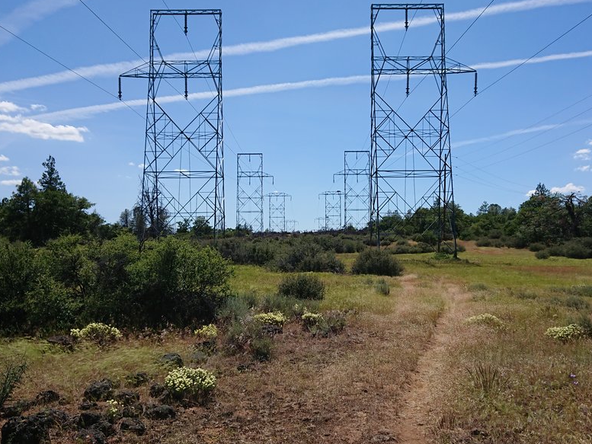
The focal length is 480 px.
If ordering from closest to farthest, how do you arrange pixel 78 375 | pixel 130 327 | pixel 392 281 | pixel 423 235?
pixel 78 375
pixel 130 327
pixel 392 281
pixel 423 235

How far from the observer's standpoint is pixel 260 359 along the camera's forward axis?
9.34 m

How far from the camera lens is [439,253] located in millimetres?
36762

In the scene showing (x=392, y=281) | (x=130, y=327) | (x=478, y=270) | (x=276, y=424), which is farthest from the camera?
(x=478, y=270)

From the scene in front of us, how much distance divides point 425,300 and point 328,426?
11.5 m

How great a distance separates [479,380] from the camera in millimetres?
7493

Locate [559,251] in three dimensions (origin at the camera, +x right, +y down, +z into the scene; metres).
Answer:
(26.70, 3.04, 48.18)

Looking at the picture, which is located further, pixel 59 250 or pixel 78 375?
pixel 59 250

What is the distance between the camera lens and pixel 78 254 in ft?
44.6

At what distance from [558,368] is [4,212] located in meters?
56.7

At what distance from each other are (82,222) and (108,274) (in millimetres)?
44728

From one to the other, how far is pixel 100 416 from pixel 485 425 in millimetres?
4859

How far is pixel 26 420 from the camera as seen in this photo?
5.64 m

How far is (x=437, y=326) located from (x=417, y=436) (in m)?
7.11

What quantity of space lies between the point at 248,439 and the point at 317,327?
5.85 m

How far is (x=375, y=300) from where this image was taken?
16358 millimetres

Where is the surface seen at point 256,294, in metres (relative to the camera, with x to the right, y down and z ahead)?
(-1.31, 2.42, 16.16)

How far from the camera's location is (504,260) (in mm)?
39517

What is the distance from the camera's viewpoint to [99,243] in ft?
50.2

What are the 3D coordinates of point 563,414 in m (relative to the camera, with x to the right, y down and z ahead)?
(3.47, 2.51, 6.18)

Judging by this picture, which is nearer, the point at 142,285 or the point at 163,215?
the point at 142,285

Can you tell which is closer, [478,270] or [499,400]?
[499,400]

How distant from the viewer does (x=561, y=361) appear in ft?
27.8
